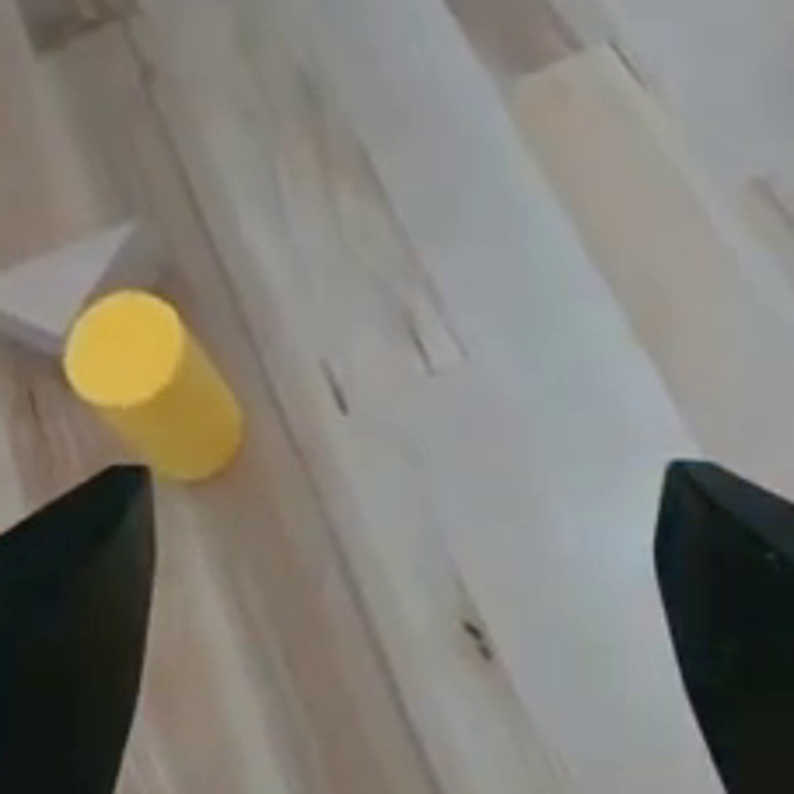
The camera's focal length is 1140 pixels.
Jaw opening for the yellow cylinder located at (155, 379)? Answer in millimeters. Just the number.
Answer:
29
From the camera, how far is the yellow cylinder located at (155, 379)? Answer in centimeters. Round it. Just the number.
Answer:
27
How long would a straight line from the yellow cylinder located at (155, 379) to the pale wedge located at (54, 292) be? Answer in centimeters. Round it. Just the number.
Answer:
7
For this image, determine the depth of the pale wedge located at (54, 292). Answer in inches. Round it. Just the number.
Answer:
13
